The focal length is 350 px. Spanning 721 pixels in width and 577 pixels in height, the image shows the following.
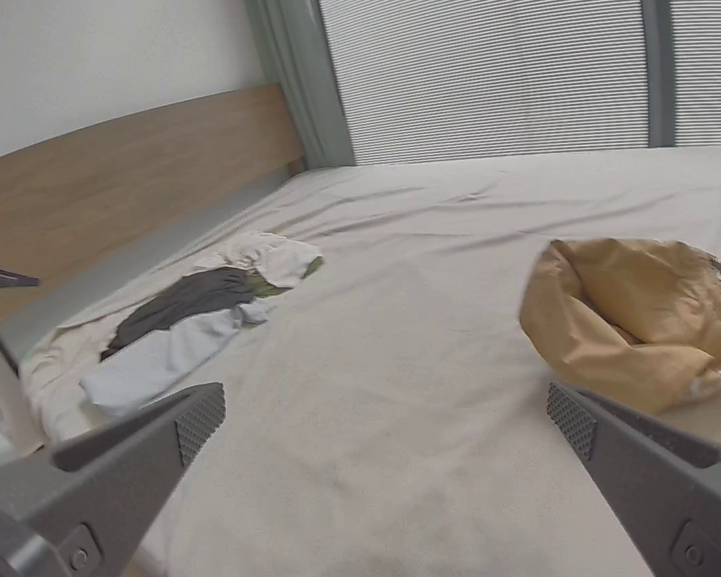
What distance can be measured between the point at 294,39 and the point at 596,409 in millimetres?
1672

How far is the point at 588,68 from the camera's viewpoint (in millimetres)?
977

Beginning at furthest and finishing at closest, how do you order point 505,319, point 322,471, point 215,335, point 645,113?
point 645,113
point 215,335
point 505,319
point 322,471

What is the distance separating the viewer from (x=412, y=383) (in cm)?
46.6

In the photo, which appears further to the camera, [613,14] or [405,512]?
[613,14]

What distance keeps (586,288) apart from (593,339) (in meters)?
0.10

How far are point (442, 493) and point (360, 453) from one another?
0.349ft

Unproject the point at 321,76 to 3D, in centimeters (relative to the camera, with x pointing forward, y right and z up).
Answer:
(136.7, -19.0, 93.4)

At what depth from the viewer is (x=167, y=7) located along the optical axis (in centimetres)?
99.1

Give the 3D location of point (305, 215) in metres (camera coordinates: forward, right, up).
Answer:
(1.105, -0.181, 0.231)

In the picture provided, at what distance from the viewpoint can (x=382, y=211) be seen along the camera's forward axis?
98.9cm

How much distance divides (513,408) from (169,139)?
1285 millimetres

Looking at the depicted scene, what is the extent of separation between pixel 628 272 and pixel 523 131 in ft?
3.68

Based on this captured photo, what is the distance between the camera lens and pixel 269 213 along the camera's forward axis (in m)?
1.21

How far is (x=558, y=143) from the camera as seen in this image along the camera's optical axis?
118.8 cm

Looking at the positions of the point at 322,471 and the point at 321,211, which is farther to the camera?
the point at 321,211

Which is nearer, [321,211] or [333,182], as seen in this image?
[321,211]

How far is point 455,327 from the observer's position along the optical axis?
0.53m

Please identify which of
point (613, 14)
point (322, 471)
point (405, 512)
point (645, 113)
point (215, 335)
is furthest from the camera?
point (645, 113)

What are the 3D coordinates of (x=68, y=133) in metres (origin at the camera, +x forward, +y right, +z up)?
(0.794, -0.889, 0.408)

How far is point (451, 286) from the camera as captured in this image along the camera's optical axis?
612mm

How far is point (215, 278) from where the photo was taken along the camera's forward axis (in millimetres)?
778

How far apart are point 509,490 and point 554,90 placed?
1376mm
